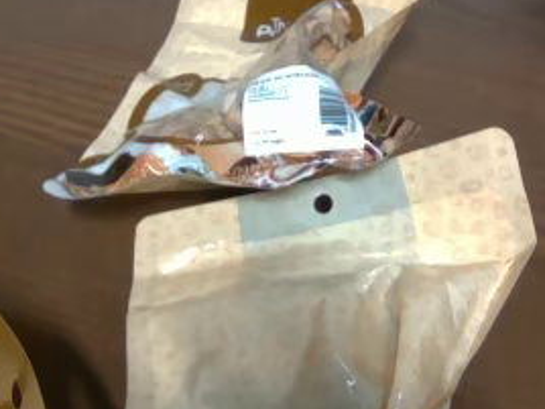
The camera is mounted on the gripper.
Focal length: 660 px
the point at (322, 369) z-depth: 19 centimeters
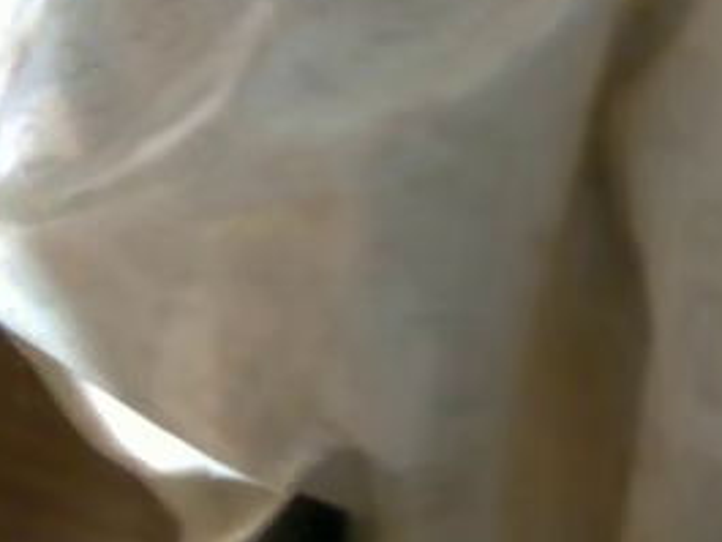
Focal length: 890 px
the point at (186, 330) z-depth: 10 centimeters
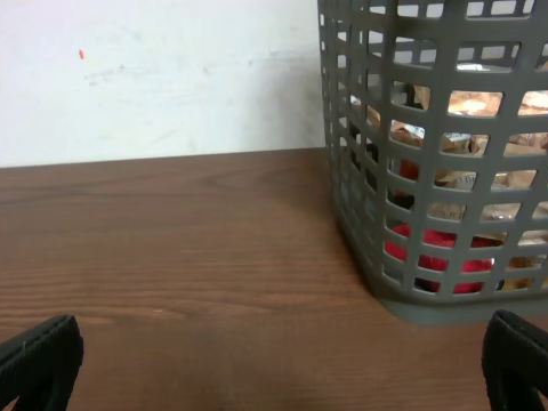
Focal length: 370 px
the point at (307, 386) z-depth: 26 centimeters
